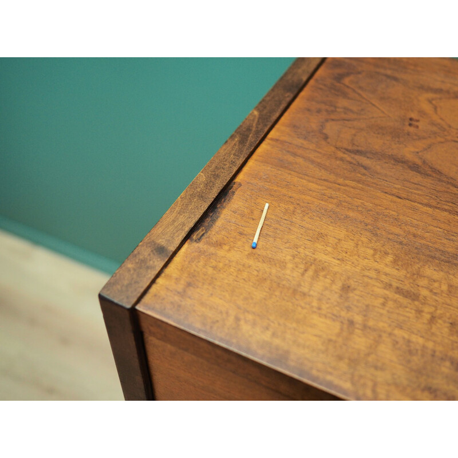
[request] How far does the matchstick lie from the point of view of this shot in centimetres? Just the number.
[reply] 59.2
